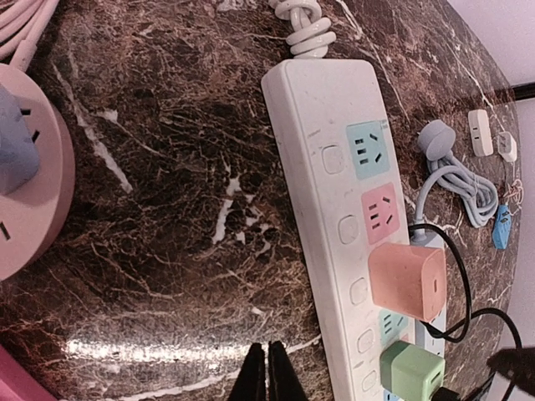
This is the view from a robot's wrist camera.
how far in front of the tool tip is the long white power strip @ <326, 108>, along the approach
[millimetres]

About 99 millimetres.

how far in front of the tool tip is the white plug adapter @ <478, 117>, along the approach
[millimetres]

About 256 millimetres.

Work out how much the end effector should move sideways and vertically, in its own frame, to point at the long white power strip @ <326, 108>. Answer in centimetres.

Right 3.4 centimetres, up 7.3 centimetres.

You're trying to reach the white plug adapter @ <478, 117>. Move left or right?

Right.

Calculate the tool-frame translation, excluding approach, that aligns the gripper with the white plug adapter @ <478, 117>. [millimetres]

Right 289 millimetres, up 70 millimetres.

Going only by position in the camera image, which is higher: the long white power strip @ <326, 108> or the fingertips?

The long white power strip @ <326, 108>.

